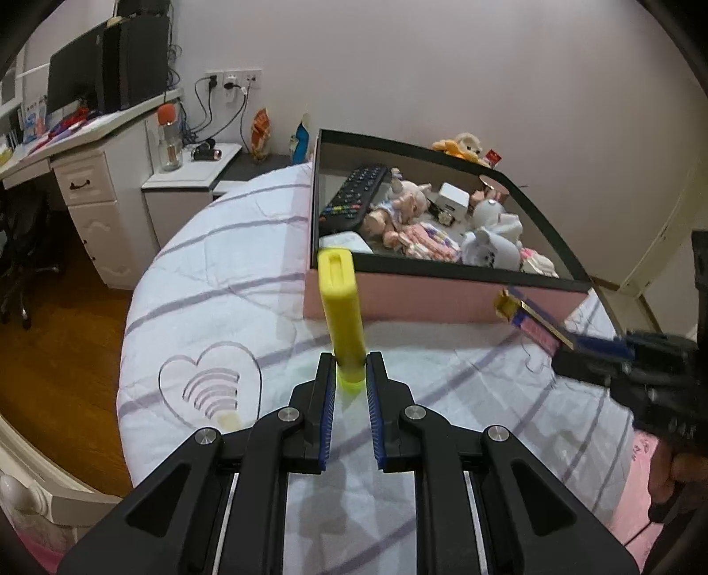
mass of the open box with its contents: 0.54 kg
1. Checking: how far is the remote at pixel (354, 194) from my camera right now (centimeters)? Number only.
25.9
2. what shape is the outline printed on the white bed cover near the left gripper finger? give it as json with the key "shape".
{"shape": "heart"}
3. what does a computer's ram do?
it temporarily holds the data and programs the computer is using so it can get to them quickly.
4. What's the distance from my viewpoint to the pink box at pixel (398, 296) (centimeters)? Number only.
17.4
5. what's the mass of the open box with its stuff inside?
0.54 kg
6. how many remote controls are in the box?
there's one remote control in the box.
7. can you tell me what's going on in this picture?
a black gripper is holding up a yellow object over a bed with a striped white cover, with an open box of toys and odds and ends behind it and a desk off to the left.
